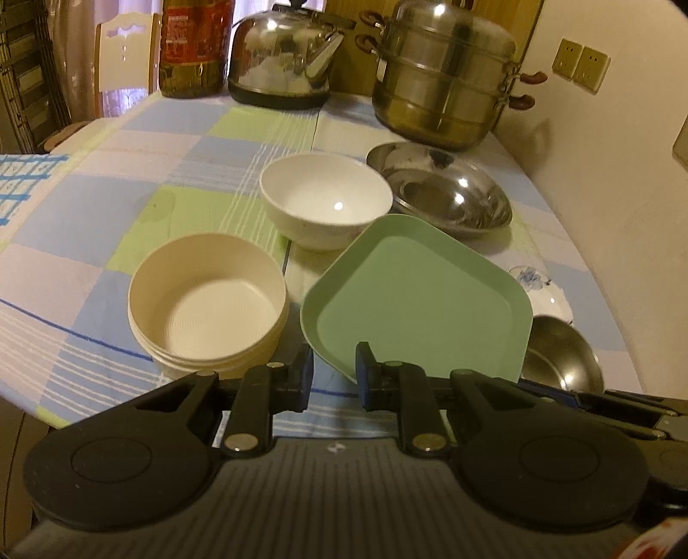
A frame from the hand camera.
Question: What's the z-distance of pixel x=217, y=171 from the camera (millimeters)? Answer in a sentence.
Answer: The range from the camera to pixel x=217, y=171 is 396 millimeters.

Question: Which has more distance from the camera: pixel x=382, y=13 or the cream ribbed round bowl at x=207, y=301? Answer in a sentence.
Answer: Between the cream ribbed round bowl at x=207, y=301 and pixel x=382, y=13, the object deeper in the scene is pixel x=382, y=13.

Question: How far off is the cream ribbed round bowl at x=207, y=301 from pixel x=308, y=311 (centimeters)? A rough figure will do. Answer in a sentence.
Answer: Measured point to point, pixel x=308, y=311 and the cream ribbed round bowl at x=207, y=301 are 12 centimeters apart.

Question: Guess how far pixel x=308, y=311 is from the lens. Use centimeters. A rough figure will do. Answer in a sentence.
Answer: The depth of pixel x=308, y=311 is 18 centimeters.

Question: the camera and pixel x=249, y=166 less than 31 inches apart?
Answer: yes

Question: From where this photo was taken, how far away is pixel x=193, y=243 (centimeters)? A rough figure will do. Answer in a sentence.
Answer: The distance from the camera to pixel x=193, y=243 is 24 centimeters.

